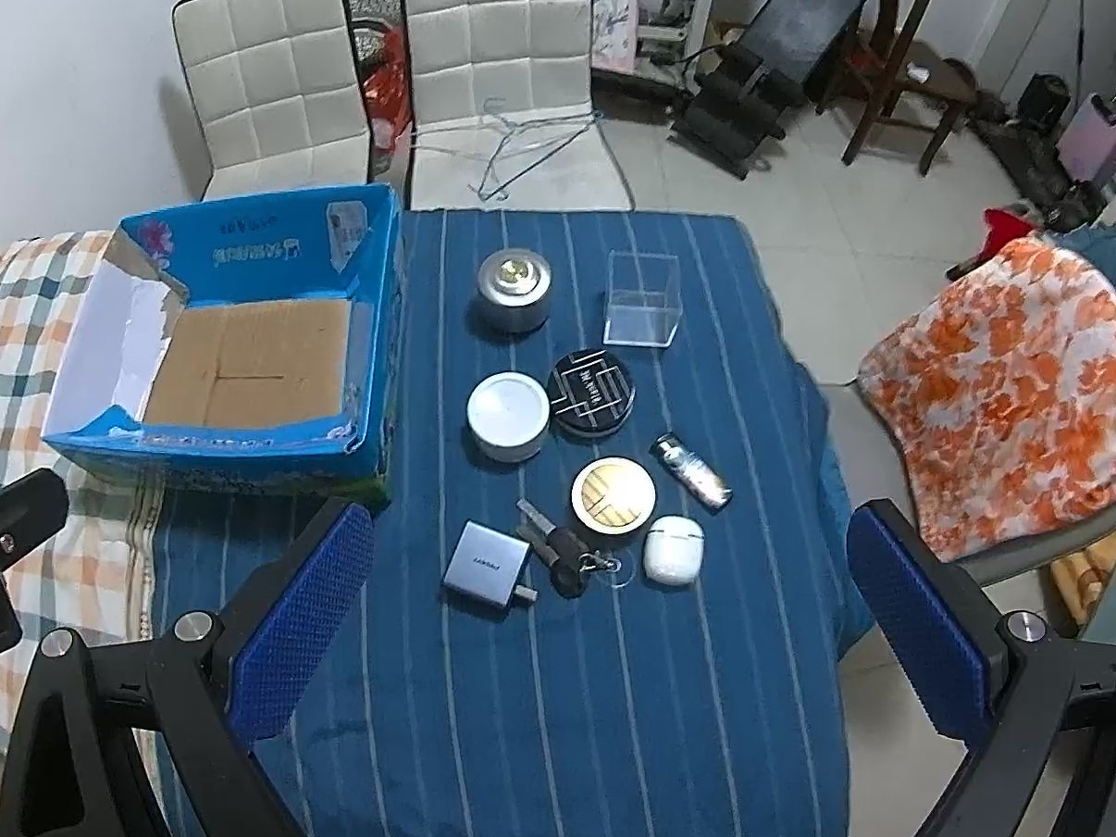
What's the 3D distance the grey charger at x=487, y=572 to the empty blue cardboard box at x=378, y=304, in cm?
21.7 cm

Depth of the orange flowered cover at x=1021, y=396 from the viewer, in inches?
23.6 in

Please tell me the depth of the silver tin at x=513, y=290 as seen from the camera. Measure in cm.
50.7 cm

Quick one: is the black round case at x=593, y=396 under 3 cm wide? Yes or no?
no

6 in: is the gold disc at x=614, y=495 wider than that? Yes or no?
no

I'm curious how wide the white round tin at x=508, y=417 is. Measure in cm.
6.8 cm

